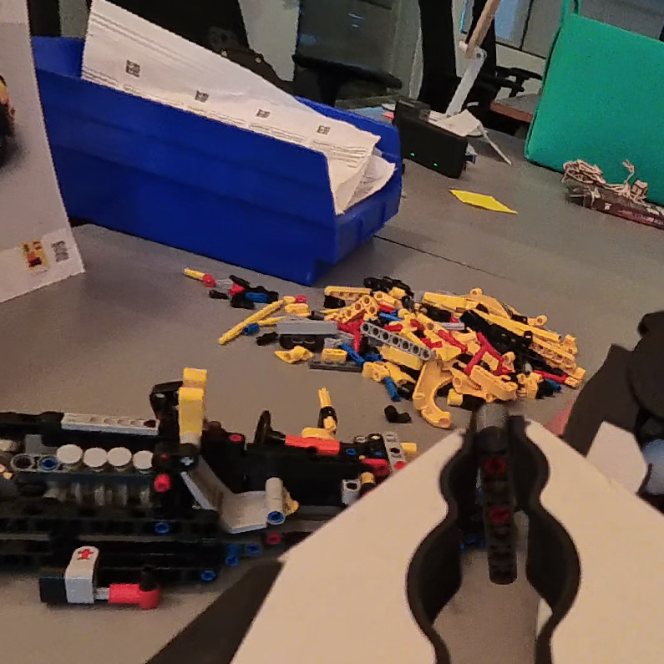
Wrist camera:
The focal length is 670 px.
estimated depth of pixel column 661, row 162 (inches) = 51.5
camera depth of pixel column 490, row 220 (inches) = 36.1
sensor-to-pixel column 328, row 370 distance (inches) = 17.8
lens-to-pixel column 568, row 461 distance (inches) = 4.3
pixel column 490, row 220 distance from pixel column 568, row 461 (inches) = 33.1
